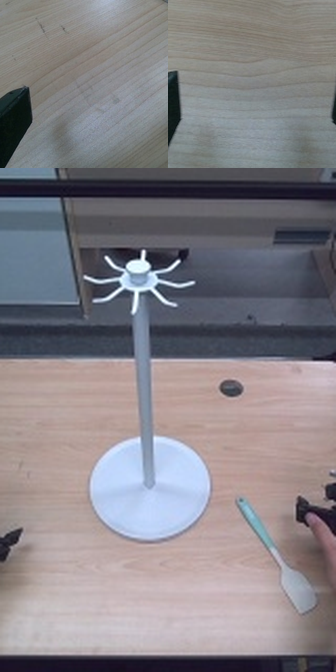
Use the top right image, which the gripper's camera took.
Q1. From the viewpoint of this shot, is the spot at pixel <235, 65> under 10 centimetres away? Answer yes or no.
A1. No.

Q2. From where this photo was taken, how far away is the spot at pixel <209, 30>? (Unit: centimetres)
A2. Approx. 15.6 centimetres.

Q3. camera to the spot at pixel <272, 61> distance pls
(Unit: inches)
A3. Approx. 5.8 inches.

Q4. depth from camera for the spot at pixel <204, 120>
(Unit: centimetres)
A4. Approx. 13.0 centimetres.

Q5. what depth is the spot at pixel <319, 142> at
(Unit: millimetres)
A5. Approx. 128 millimetres.

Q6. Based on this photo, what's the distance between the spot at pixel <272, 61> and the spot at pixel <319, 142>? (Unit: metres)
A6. Approx. 0.056 metres.

